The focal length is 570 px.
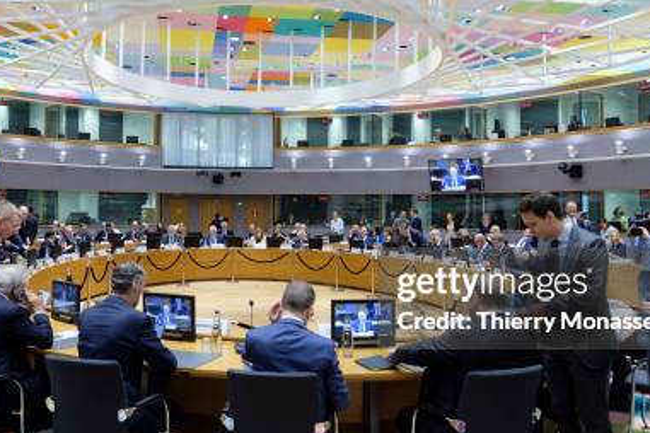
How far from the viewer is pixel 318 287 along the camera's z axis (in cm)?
1450

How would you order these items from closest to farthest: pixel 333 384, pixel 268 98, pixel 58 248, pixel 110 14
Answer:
pixel 333 384 → pixel 110 14 → pixel 58 248 → pixel 268 98

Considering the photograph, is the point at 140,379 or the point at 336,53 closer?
the point at 140,379

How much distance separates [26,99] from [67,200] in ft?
11.6

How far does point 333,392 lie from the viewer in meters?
3.14

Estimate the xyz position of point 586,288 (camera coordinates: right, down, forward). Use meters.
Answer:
(1.47, 0.40, 3.37)

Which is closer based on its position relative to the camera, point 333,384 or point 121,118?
point 333,384

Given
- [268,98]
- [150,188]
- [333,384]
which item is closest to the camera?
[333,384]

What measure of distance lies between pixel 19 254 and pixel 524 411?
7514 mm

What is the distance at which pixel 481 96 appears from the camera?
61.5 feet

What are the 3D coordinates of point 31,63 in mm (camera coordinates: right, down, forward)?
(-7054, -3663, 12949)

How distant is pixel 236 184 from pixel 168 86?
8130mm

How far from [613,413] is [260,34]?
1062 cm

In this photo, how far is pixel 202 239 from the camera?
50.9ft

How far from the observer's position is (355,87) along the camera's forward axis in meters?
12.6

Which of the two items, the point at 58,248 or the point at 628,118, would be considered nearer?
the point at 58,248

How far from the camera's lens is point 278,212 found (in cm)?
2138

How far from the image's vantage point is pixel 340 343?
4.38m

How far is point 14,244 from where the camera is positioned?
27.8ft

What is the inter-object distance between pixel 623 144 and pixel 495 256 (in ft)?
25.4

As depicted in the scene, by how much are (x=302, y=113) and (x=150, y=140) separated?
565 cm

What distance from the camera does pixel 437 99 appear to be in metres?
19.4

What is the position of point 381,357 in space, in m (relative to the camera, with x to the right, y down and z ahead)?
(0.38, 0.97, 4.03)
